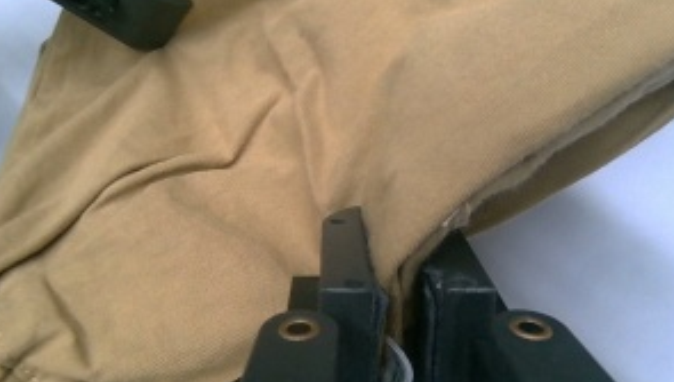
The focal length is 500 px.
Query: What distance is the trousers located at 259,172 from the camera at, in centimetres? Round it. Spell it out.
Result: fifteen centimetres
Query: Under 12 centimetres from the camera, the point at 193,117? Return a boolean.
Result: false
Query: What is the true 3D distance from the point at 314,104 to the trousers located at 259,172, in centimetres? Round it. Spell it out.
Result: three centimetres
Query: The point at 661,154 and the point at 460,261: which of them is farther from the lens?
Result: the point at 661,154
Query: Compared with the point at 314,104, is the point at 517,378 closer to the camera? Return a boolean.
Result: true
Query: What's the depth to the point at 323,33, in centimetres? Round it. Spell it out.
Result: thirteen centimetres
